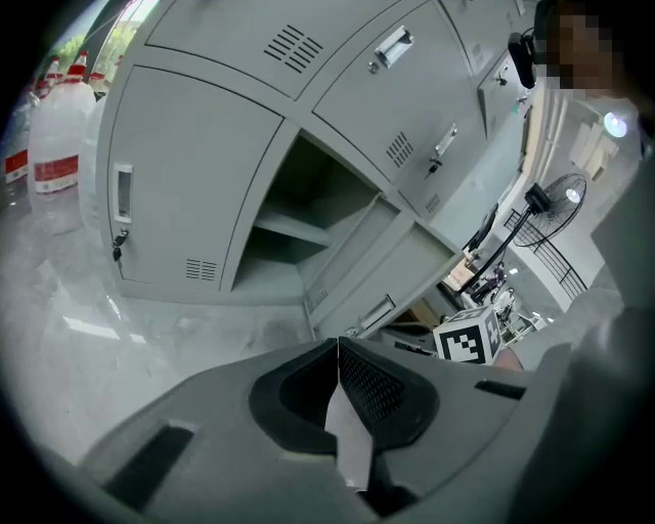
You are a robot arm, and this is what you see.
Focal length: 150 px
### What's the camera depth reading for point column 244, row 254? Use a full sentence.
Along the camera's viewing axis, point column 244, row 254 is 19.4 inches out.

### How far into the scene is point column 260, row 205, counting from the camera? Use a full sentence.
From the lens, point column 260, row 205 is about 10.3 inches away.

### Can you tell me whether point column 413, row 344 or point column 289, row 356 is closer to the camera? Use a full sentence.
Comparing point column 413, row 344 and point column 289, row 356, the smaller distance from the camera belongs to point column 289, row 356.

